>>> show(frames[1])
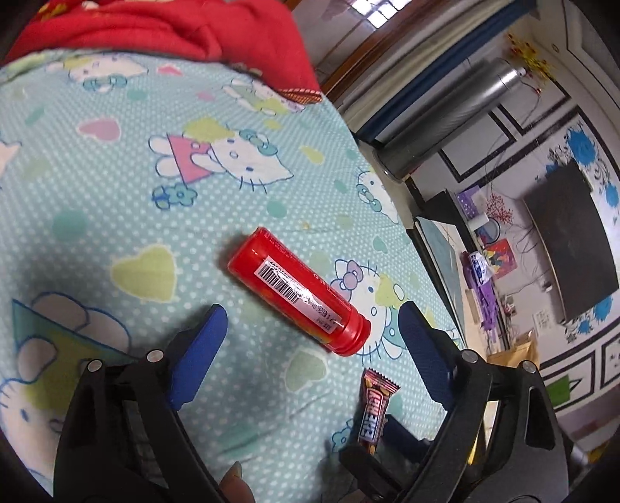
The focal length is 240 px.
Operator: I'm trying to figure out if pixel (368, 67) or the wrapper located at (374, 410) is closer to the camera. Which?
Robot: The wrapper located at (374, 410)
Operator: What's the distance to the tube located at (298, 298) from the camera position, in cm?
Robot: 12.5 centimetres
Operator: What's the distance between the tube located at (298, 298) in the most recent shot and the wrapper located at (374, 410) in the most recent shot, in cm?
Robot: 9.6 centimetres
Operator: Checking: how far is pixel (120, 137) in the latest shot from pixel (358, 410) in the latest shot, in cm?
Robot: 25.4 centimetres
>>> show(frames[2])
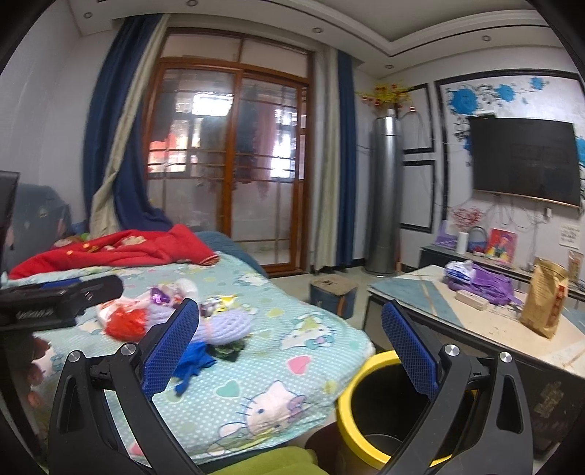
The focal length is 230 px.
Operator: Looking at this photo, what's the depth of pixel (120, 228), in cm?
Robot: 111.9 centimetres
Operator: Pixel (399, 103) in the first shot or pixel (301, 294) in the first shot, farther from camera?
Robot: Pixel (399, 103) in the first shot
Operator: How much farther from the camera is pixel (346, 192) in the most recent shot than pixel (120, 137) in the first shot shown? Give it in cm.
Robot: 209.5 centimetres
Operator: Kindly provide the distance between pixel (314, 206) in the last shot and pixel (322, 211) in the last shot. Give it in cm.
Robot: 9.8 centimetres
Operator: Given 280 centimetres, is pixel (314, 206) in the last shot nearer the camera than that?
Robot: Yes
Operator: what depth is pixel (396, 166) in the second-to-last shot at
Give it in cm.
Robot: 213.3 centimetres
